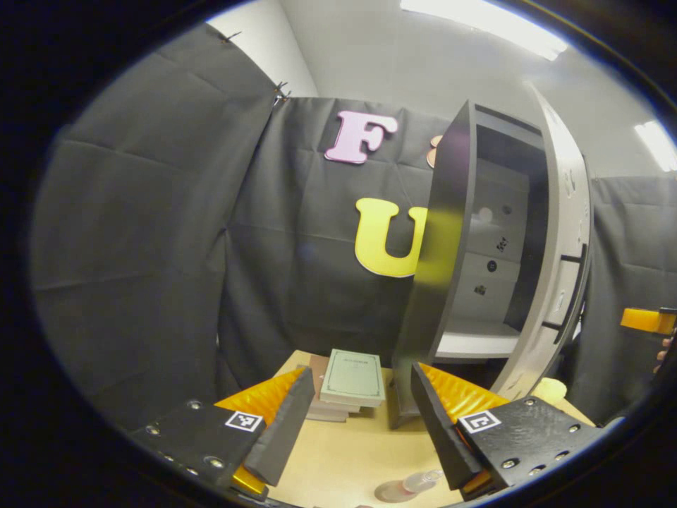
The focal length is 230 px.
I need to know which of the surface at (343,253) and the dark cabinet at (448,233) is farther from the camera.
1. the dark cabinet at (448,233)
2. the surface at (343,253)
2. the surface at (343,253)
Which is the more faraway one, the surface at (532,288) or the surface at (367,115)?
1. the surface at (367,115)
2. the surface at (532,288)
1. the surface at (367,115)
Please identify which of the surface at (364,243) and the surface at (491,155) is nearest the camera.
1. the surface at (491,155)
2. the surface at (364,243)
1. the surface at (491,155)
